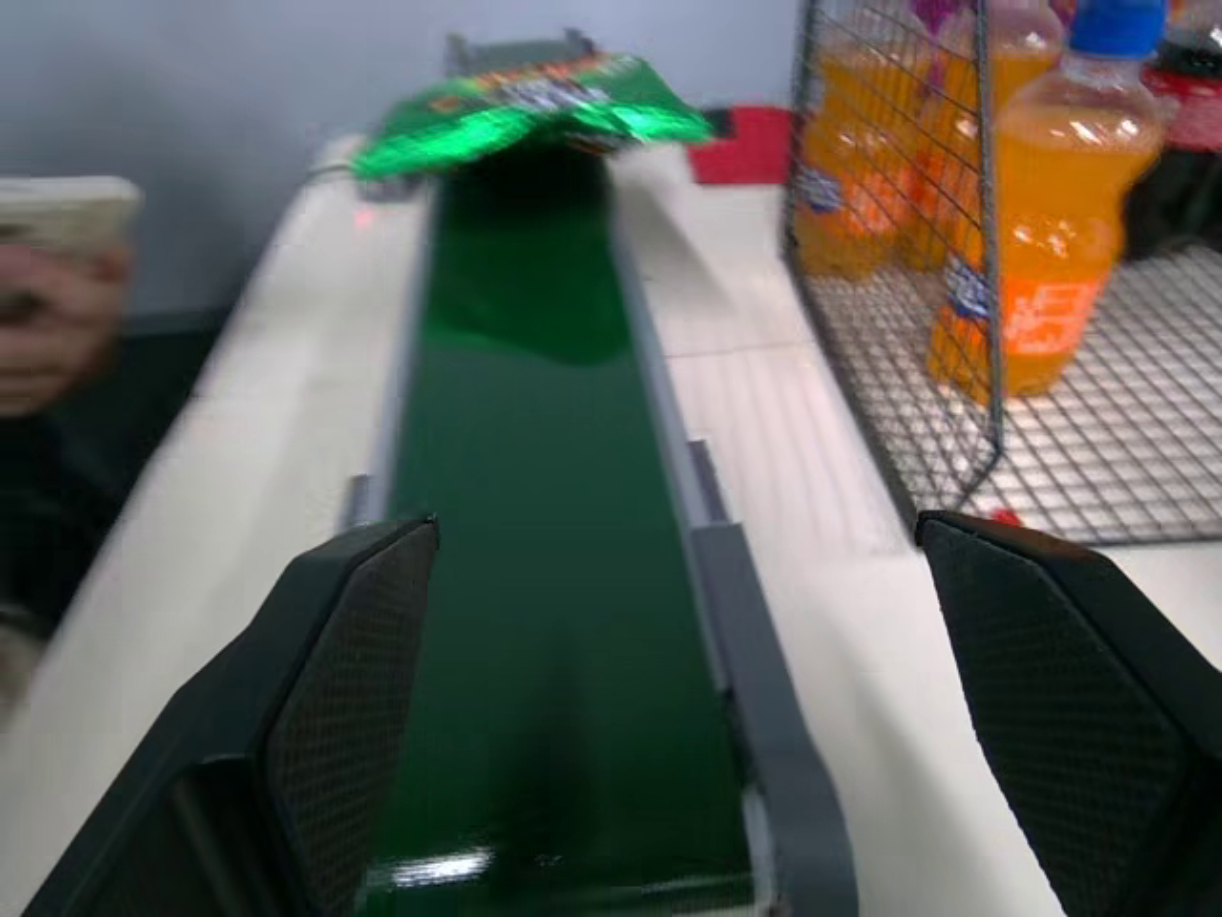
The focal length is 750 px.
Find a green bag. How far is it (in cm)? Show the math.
Location: (596, 100)
Opposite edges: (382, 128), (674, 94)
Apparent span = sqrt((674 - 382)^2 + (128 - 94)^2) = 294 px
Real span: about 14.4 cm
Distance = focal length * real span / apparent span = 750 * 14.4 / 294 = 36.7 cm
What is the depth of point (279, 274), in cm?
49.3
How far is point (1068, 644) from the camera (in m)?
0.07
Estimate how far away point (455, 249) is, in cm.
32.9
